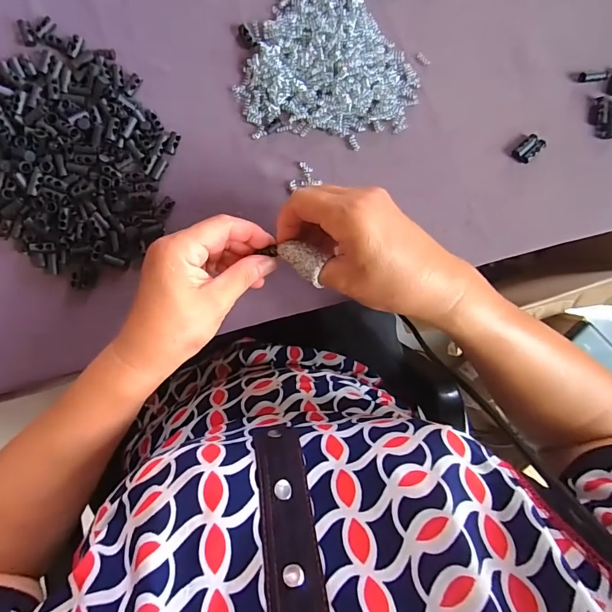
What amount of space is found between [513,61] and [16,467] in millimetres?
518

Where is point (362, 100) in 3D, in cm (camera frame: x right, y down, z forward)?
(4.8, -17.7, 33.5)

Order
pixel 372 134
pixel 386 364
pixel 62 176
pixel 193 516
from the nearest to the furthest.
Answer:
1. pixel 193 516
2. pixel 62 176
3. pixel 372 134
4. pixel 386 364

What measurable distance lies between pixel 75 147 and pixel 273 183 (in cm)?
16.6

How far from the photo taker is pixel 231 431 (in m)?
0.297

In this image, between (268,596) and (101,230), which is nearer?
(268,596)

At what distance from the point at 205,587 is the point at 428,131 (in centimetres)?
36.9

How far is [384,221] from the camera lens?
24.3cm

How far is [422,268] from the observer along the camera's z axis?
0.833 ft

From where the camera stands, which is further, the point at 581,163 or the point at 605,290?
the point at 605,290

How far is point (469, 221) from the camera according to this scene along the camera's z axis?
1.224 ft

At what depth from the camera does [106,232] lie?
318mm

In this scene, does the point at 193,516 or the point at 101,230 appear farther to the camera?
the point at 101,230

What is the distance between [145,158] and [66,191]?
0.069 metres

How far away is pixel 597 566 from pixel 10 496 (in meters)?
0.340

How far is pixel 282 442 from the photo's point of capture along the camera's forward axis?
0.263m

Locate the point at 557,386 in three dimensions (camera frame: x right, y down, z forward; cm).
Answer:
(17.6, 5.6, 29.6)

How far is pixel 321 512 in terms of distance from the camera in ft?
0.767

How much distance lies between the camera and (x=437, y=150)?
36.1cm

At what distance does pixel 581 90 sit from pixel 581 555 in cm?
38.4

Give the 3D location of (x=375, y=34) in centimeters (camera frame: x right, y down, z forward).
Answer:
(5.9, -23.6, 33.5)

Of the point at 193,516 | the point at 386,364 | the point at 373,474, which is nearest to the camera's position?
the point at 193,516

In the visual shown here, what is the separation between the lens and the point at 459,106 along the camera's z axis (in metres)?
0.359
